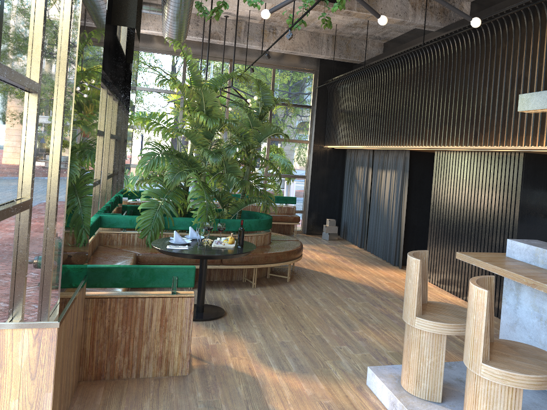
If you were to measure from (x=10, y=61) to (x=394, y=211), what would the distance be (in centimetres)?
705

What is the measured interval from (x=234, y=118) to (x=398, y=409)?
28.0 ft

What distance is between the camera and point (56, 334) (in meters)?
2.94

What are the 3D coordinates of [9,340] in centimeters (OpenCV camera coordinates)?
(-138, 71, 289)

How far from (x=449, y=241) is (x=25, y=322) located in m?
5.69

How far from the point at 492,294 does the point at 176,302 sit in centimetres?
233

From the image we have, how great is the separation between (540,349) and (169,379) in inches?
105

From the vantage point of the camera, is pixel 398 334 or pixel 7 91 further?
pixel 398 334

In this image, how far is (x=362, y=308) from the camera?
6.13m

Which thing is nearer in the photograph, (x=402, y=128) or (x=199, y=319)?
(x=199, y=319)

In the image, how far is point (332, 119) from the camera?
10971 mm

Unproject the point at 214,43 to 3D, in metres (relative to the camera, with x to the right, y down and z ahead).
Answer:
(-1.21, -3.34, 10.30)

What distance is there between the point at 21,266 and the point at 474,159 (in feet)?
18.2

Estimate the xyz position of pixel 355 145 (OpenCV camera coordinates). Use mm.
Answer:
(1586, -1156, 9550)

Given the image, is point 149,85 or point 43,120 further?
point 149,85

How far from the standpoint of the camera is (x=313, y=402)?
3769mm

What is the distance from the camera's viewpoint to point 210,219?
694 centimetres

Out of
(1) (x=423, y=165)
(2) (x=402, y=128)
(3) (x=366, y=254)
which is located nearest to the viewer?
(2) (x=402, y=128)

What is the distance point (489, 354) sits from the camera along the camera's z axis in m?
2.79

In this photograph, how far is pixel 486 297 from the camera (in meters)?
2.73

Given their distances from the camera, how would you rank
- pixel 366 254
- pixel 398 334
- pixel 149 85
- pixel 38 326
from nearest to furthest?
pixel 38 326 → pixel 398 334 → pixel 366 254 → pixel 149 85

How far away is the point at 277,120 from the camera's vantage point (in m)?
11.4

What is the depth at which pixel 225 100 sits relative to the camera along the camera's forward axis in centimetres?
1110
